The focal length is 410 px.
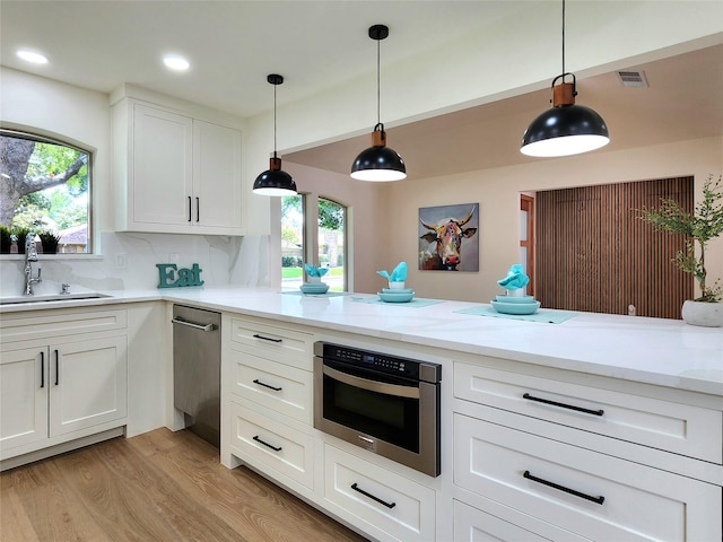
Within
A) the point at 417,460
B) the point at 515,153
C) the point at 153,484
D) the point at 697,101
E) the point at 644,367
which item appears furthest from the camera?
the point at 515,153

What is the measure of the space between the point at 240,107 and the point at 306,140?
78 centimetres

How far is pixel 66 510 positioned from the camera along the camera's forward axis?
6.54 ft

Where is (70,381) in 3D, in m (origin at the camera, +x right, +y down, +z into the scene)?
(-1.78, 0.67, 2.53)

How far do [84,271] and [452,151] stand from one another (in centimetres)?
399

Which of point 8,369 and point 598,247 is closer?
point 8,369

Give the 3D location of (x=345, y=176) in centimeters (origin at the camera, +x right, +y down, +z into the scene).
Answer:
(-24, -139, 612)

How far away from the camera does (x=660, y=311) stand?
5.71 meters

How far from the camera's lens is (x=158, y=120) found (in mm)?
3195

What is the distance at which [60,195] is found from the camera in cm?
310

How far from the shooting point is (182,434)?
9.39ft

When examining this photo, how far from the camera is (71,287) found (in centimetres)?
303

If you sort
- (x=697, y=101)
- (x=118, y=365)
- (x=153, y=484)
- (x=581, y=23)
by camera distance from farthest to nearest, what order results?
1. (x=697, y=101)
2. (x=118, y=365)
3. (x=153, y=484)
4. (x=581, y=23)

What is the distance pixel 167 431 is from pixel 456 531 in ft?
7.32

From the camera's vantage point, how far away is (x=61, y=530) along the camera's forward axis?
6.09 feet

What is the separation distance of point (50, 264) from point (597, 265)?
6.65 m

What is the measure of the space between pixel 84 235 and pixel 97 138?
75cm

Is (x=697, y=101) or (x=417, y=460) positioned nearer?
(x=417, y=460)

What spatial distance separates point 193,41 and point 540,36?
6.18 ft

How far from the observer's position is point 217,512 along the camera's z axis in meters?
1.99

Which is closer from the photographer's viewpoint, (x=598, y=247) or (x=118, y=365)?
(x=118, y=365)

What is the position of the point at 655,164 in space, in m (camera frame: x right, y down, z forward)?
(3.30, -1.20, 4.64)

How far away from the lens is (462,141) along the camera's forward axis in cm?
462
